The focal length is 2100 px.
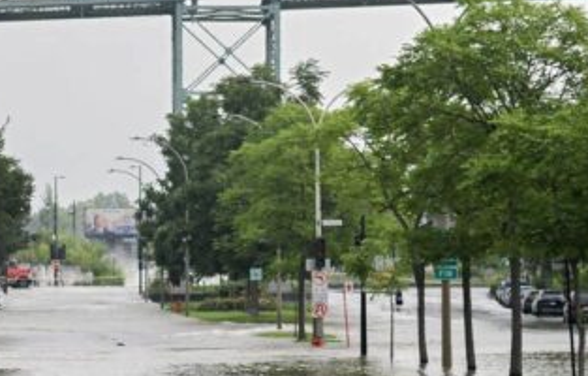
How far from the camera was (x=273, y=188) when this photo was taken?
75.8 meters

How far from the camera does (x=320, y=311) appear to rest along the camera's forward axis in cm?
6344

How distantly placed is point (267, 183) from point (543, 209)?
3637cm

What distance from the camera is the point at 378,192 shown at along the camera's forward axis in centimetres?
5708

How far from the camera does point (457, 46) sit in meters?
43.4

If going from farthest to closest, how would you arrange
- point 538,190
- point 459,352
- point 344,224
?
point 344,224 → point 459,352 → point 538,190

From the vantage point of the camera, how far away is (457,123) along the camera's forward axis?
44.1 m

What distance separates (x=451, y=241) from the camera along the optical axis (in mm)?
45340

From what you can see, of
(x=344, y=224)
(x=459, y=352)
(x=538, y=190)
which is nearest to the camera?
(x=538, y=190)

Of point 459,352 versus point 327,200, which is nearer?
point 459,352

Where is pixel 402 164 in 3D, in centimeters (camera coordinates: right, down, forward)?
(245, -53, 4731)

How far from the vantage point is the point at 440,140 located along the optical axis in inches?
1749

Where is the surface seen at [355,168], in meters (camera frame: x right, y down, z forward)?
(1.66, -0.53, 56.30)

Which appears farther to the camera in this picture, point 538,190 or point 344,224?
point 344,224

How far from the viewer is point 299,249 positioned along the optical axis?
252 ft

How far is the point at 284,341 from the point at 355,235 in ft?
15.2

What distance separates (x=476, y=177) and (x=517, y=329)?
498 centimetres

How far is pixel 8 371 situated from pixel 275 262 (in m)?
32.6

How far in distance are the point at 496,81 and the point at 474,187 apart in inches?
134

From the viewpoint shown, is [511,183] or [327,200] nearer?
[511,183]

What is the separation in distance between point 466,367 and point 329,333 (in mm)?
28942

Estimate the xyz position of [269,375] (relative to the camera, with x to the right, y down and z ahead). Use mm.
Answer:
(-530, 4058, 45611)

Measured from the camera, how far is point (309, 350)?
202 feet
